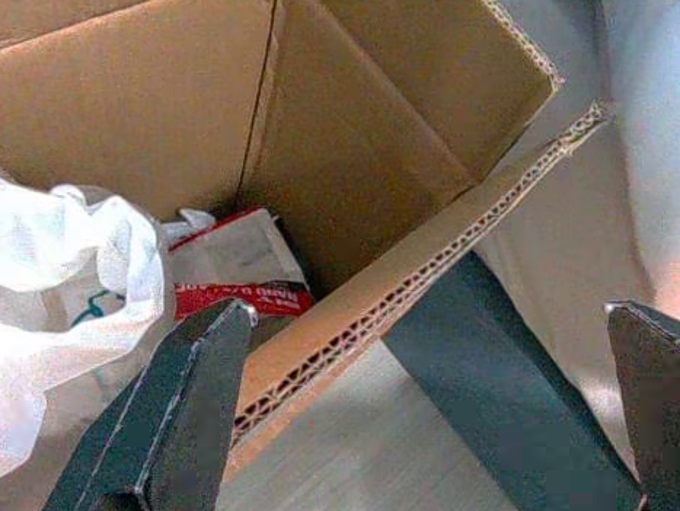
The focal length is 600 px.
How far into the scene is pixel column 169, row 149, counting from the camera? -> About 42.6 cm
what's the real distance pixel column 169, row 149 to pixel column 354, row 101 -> About 14.0 cm
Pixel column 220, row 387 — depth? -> About 9.3 cm
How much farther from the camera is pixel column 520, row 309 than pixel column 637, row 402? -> About 35.5 cm
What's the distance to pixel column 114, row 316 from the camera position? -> About 22.3 cm
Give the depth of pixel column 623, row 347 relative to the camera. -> About 10.2 cm
